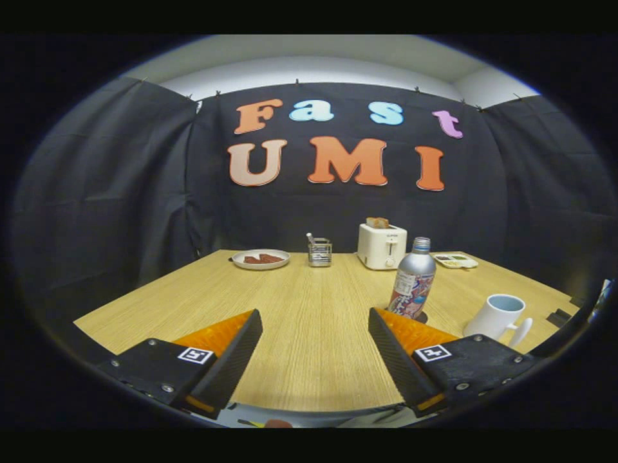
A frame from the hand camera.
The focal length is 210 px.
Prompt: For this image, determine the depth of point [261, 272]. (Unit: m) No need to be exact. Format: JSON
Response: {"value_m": 0.57}

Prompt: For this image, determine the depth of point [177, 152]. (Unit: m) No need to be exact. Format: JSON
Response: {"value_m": 0.84}

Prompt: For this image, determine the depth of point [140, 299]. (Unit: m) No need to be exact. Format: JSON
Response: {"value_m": 0.32}

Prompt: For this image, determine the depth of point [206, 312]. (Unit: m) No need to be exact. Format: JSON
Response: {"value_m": 0.32}

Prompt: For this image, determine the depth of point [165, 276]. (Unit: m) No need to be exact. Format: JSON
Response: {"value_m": 0.47}

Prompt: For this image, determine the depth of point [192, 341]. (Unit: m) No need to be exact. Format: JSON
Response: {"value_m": 0.09}

